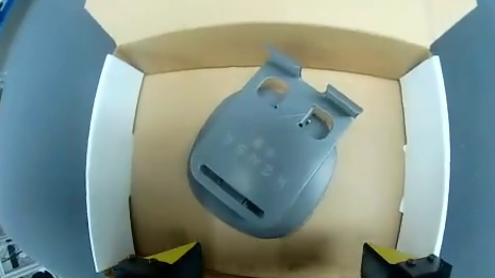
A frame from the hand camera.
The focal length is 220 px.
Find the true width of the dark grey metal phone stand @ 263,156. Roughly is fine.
8 centimetres
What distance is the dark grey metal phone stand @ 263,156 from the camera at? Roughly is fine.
12 centimetres
